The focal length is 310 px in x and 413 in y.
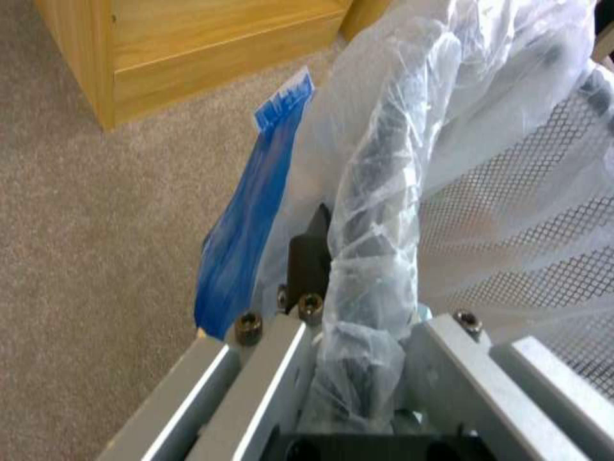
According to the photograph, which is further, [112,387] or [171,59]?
[171,59]

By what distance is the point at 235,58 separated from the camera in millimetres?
577

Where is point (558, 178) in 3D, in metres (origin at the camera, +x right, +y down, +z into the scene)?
(0.153, -0.023, 0.189)

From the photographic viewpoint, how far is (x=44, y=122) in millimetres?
446

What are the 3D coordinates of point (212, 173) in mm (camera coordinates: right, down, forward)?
(-161, -73, 539)

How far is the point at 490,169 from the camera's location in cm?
20.1

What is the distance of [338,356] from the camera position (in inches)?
3.57

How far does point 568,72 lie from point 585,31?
0.013 m

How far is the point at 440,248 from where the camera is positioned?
0.768ft

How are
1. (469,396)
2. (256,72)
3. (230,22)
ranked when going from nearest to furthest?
(469,396) → (230,22) → (256,72)

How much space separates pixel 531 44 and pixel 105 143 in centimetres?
52.7

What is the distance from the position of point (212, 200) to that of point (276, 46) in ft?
0.950

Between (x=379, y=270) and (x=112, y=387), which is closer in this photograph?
(x=379, y=270)

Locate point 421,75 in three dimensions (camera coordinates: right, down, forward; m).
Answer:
(0.036, -0.036, 0.098)

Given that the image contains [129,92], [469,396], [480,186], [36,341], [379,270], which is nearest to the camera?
[469,396]

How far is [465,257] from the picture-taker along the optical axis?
22.9 cm

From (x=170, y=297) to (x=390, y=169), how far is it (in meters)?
0.416

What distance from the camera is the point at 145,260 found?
44.4 cm

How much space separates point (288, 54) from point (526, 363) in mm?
704

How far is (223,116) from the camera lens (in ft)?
1.939

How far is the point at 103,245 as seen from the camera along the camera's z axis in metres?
0.425

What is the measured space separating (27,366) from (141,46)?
0.335 metres

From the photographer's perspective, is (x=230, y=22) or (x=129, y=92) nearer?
(x=129, y=92)
